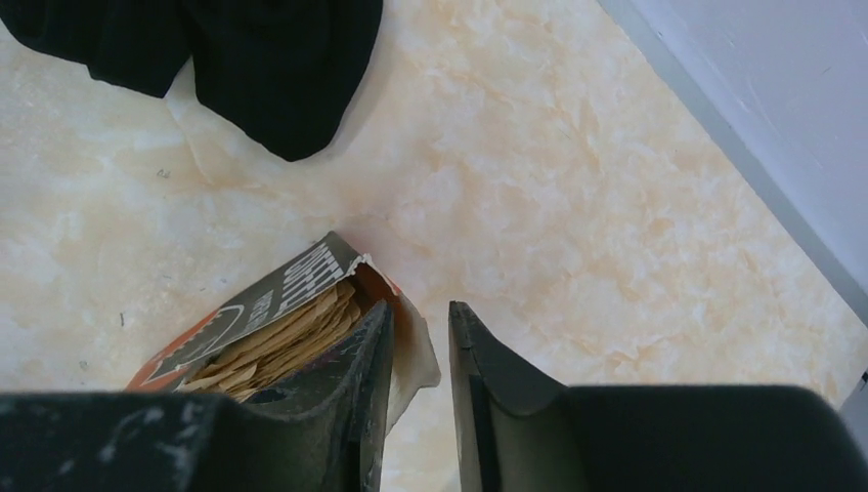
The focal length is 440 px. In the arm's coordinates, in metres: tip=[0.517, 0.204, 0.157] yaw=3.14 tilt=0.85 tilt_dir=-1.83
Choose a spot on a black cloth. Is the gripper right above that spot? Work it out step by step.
Black cloth: pixel (281, 51)
Going straight down, the gripper lands at: (416, 305)
Gap right in the picture ≈ -0.047 m
Gap up in the picture ≈ 0.111 m
Picture right, in the arm's axes = (cos(yaw), sin(yaw)) = (cos(3.14), sin(3.14)) = (-1.000, 0.002)
Picture up, in the arm's axes = (-sin(yaw), cos(yaw)) = (-0.002, -1.000)
Move = gap right · picture right + gap up · picture up = -0.047 · (-1.000, 0.002) + 0.111 · (-0.002, -1.000) = (0.047, -0.111) m
Target = tip + move = (0.517, 0.204) + (0.047, -0.111) = (0.564, 0.093) m
Length of the move = √(0.047² + (-0.111)²) = 0.121 m
Lined up (within 0.02 m)? 0.121 ≥ 0.02, so no
